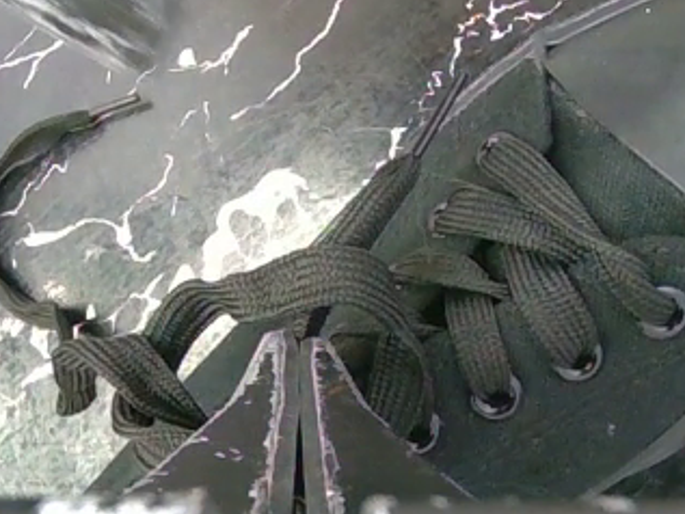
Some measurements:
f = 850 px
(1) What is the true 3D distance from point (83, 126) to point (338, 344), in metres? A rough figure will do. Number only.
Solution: 0.16
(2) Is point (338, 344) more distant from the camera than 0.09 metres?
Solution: Yes.
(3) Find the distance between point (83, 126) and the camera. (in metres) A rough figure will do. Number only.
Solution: 0.27
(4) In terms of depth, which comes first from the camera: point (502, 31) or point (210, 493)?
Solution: point (210, 493)
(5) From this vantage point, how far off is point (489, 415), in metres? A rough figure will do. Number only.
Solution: 0.15
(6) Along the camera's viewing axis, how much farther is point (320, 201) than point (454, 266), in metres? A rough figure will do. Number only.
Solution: 0.07
